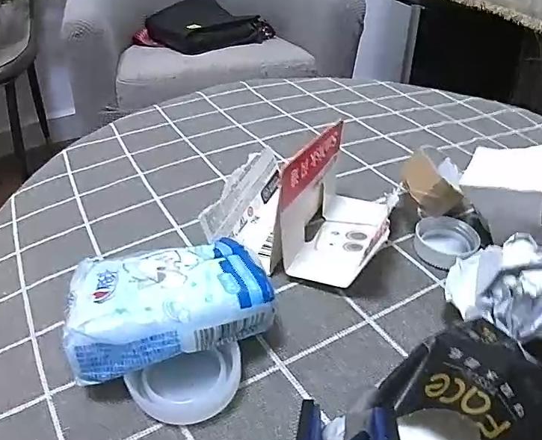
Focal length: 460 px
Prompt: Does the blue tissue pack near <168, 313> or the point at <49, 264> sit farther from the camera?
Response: The point at <49, 264>.

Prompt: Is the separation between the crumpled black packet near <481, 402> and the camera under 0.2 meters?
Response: Yes.

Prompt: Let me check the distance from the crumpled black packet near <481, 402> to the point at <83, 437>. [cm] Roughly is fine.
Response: Approx. 12 centimeters.

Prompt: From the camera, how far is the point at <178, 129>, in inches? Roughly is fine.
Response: Approx. 13 inches.

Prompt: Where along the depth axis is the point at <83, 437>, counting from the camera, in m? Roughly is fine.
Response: Approx. 0.13 meters.

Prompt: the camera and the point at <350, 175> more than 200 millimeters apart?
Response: Yes.

